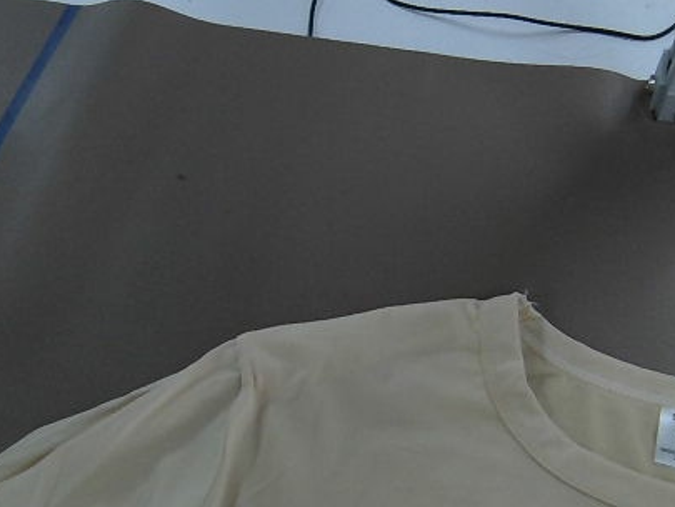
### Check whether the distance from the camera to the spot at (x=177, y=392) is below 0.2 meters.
No

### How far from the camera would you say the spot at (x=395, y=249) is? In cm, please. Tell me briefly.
The depth of the spot at (x=395, y=249) is 39.8 centimeters.

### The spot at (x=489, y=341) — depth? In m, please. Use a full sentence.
In camera coordinates, the spot at (x=489, y=341) has a depth of 0.359 meters.

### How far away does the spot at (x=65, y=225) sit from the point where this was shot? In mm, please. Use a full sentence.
From the viewpoint of this photo, the spot at (x=65, y=225) is 423 millimeters away.

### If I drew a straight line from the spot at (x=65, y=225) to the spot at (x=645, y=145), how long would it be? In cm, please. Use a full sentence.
The vector from the spot at (x=65, y=225) to the spot at (x=645, y=145) has a length of 31.8 centimeters.

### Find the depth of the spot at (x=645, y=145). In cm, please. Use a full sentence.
The distance between the lens and the spot at (x=645, y=145) is 41.5 centimeters.

